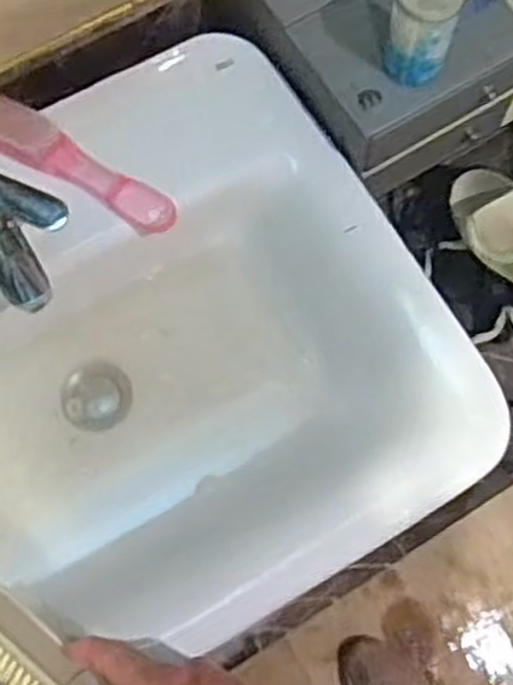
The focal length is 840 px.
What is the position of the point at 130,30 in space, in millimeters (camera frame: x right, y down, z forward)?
(-116, -286, 759)

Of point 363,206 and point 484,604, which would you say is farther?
point 484,604

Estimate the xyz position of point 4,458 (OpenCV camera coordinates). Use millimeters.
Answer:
(-217, 99, 721)

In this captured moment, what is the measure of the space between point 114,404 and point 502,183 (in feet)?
1.281

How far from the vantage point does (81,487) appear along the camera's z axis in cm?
72.7

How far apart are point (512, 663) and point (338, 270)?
2.901ft

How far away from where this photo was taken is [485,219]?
2.286 feet

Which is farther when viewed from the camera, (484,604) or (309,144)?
(484,604)

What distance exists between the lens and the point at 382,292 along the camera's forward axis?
678 millimetres

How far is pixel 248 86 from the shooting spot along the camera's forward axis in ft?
2.338

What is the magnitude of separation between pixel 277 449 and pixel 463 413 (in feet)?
0.513

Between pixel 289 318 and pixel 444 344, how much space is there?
13.4 centimetres

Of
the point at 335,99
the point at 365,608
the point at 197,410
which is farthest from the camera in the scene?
the point at 365,608

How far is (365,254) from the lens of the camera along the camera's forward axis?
681 millimetres

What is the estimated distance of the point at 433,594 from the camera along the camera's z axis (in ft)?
4.326

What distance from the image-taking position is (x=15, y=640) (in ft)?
1.739

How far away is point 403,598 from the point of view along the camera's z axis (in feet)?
4.324

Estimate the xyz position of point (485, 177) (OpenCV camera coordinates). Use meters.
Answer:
(0.202, -0.146, 0.734)

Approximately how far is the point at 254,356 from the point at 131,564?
0.659ft

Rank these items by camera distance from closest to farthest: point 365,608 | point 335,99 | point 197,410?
1. point 335,99
2. point 197,410
3. point 365,608

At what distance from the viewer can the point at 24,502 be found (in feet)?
2.351

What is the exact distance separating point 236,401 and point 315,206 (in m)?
0.181
